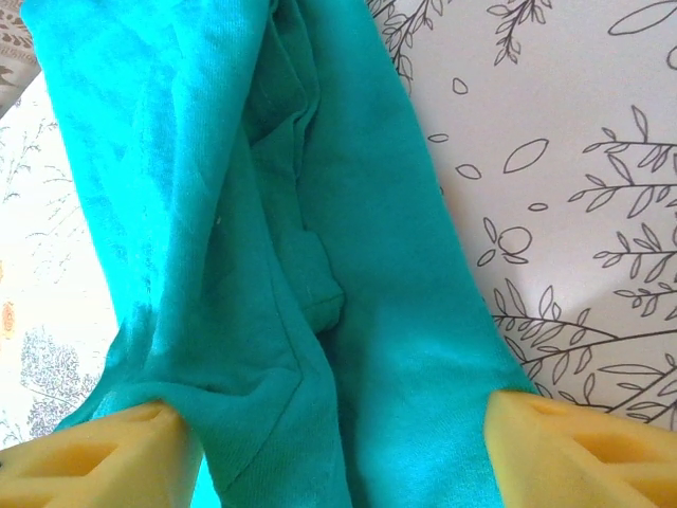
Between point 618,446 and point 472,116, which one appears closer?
point 618,446

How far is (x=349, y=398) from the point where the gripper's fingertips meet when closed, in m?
0.02

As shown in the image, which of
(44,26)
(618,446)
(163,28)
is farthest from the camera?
(44,26)

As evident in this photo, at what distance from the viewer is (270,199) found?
0.12 metres

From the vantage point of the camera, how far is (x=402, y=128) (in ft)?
0.34

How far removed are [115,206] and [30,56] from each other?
18.9 cm

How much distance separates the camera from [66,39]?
0.17 m

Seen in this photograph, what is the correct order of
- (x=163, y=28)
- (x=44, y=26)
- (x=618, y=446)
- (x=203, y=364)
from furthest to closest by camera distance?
1. (x=44, y=26)
2. (x=163, y=28)
3. (x=203, y=364)
4. (x=618, y=446)

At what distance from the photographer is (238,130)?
0.363ft

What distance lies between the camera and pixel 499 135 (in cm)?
9.4

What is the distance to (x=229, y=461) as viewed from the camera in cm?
8.8

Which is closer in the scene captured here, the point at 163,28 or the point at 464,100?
the point at 464,100

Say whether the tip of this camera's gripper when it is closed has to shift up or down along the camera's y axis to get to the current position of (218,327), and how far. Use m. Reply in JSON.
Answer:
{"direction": "up", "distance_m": 0.018}

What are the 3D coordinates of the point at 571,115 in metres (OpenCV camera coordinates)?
(0.048, -0.029, 0.086)

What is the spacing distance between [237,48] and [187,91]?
0.055 ft

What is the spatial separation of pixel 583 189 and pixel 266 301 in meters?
0.07

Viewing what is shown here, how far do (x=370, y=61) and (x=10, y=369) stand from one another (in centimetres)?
32.5

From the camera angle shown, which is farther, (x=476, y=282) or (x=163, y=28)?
(x=163, y=28)

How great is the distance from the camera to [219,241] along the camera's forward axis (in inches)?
4.08

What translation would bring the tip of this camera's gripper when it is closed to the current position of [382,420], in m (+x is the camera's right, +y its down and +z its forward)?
(0.009, 0.007, 0.012)

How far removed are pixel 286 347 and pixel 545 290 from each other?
61 millimetres

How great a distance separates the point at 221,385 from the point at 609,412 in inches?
3.23

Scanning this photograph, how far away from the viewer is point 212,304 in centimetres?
10.1

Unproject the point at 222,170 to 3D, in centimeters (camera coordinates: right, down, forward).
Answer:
(-3.0, -2.1, 10.3)

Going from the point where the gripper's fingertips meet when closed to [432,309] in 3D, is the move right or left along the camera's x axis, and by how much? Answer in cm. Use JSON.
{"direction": "right", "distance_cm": 2.0}

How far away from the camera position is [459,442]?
0.10 m

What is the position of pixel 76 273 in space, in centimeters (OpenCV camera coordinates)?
(-14.4, 1.1, 22.2)
